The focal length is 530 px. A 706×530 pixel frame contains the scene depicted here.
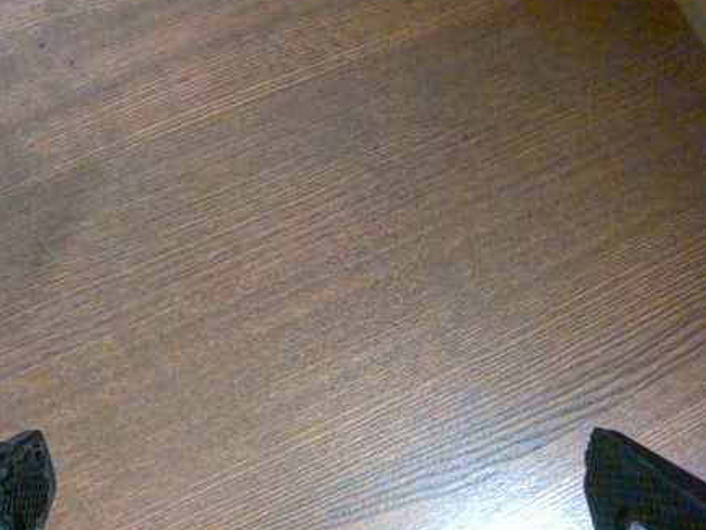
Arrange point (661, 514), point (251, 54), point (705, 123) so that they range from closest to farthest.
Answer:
1. point (661, 514)
2. point (251, 54)
3. point (705, 123)

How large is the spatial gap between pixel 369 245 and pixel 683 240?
0.214 m

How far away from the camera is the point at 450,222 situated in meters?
0.346

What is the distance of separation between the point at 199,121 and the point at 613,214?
0.280 m

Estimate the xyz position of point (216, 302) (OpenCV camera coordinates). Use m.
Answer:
(-0.082, 0.022, 0.309)

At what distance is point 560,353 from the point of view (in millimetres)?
338

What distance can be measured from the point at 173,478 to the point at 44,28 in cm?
29.7

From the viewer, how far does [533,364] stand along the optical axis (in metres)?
0.333

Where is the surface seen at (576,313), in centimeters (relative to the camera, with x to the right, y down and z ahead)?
(14.0, 3.1, 34.6)

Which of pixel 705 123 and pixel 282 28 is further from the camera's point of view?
pixel 705 123

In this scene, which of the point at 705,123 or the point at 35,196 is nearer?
the point at 35,196

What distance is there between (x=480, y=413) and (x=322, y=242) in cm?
13.9

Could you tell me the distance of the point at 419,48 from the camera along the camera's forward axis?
374mm

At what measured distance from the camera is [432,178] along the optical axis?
0.351 m

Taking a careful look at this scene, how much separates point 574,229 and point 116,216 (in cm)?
29.2

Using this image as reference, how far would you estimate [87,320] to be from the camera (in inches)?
11.54

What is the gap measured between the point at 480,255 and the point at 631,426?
5.41 inches

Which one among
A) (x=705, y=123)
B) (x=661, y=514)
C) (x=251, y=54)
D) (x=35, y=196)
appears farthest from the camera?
(x=705, y=123)

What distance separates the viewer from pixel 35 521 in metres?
0.087

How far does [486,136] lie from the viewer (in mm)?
366

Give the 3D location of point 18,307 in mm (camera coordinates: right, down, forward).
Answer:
(-193, 24, 288)

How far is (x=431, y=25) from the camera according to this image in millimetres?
380
